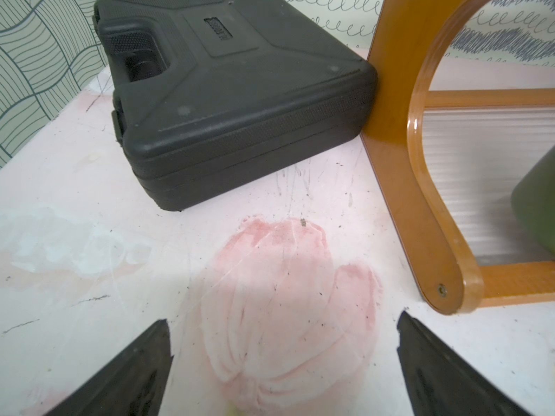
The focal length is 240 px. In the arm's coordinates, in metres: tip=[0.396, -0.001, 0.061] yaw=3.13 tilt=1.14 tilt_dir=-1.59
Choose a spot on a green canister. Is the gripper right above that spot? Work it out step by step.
Green canister: at (549, 210)
Where the gripper would land: (283, 352)
Offset right in the image ≈ 0.149 m
Offset up in the image ≈ 0.059 m
Image right, in the arm's axes = (cos(yaw), sin(yaw)) = (cos(3.13), sin(3.13)) = (-1.000, 0.012)
Image up, in the arm's axes = (-sin(yaw), cos(yaw)) = (-0.012, -1.000)
Move = offset right × image right + offset up × image up = 0.149 × (-1.000, 0.012) + 0.059 × (-0.012, -1.000) = (-0.150, -0.057) m
New position = tip + move = (0.396, -0.001) + (-0.150, -0.057) = (0.246, -0.058) m
Length of the move = √((-0.150)² + (-0.057)²) = 0.160 m
Lined up (within 0.02 m)? 0.160 ≥ 0.02, so no
